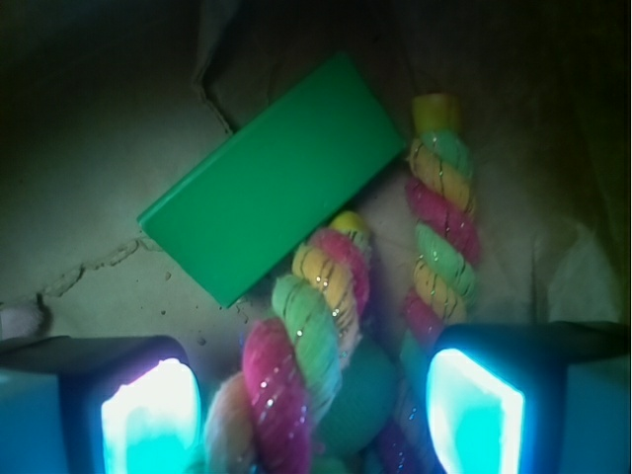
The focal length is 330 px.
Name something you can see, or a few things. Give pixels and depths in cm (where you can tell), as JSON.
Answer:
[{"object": "rope", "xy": [297, 366]}, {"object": "green block", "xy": [277, 178], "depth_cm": 7.6}, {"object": "thinner strand", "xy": [441, 227]}]

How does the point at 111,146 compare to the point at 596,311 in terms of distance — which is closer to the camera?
the point at 596,311

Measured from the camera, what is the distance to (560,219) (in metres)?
0.08

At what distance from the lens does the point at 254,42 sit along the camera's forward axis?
0.291ft

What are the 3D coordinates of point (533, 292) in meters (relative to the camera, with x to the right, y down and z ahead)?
(0.067, 0.015, 0.090)

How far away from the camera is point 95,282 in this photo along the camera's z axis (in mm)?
97

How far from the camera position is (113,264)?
0.320ft

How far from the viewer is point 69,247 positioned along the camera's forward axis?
9.8 cm

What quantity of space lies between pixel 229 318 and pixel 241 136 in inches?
2.10

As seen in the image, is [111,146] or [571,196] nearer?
[571,196]

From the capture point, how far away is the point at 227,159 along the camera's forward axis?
7.3cm

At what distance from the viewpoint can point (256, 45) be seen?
89 millimetres

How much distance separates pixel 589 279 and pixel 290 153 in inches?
3.20

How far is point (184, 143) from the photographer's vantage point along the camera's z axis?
0.321 feet

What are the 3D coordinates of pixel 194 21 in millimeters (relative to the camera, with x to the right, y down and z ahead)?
(-32, -67, 95)

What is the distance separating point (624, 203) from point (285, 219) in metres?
0.08

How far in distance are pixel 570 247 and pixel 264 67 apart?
0.10 m
